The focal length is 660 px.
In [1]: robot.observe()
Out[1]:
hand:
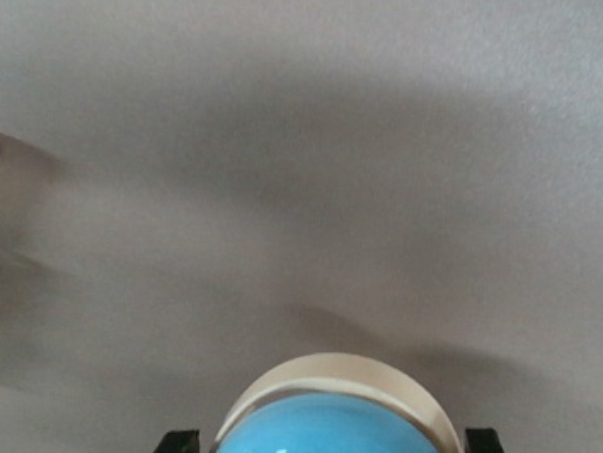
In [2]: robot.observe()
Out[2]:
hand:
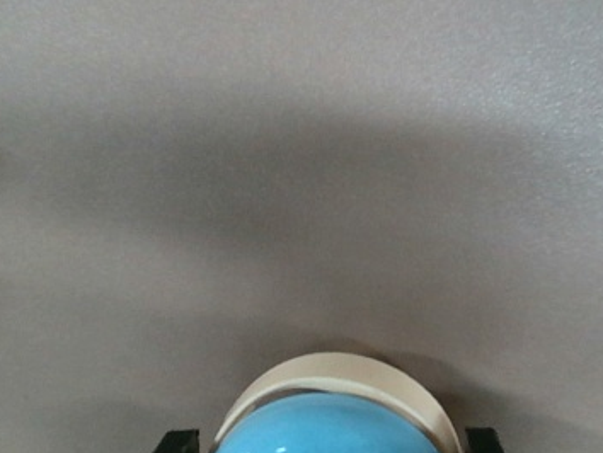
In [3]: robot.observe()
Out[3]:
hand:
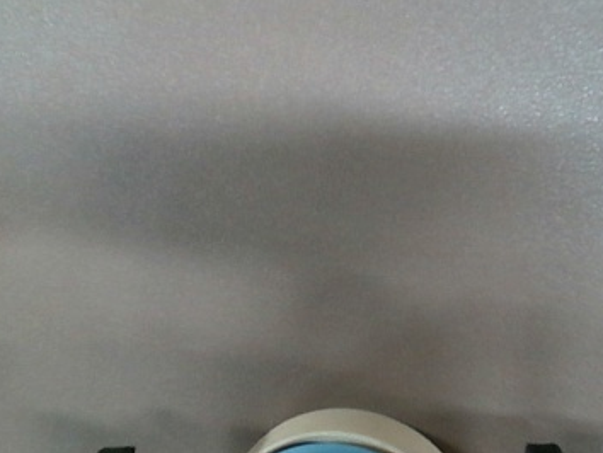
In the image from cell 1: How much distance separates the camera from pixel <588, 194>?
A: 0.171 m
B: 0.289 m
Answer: A
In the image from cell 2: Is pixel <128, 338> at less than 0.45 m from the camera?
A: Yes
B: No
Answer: A
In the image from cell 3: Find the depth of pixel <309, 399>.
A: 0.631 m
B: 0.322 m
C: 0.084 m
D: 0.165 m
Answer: D
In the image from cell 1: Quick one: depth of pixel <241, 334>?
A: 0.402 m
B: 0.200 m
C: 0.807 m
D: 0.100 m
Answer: B
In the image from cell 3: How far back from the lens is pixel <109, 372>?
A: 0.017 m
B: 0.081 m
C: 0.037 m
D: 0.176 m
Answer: D
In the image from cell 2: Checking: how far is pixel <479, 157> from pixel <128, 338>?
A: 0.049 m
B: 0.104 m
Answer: B
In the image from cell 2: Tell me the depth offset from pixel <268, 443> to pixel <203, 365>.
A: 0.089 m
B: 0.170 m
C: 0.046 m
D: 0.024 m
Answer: C
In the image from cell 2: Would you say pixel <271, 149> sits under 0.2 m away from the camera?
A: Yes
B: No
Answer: A
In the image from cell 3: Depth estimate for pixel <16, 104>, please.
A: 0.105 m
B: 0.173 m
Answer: B
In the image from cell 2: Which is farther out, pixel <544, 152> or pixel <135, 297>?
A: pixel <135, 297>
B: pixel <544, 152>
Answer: A
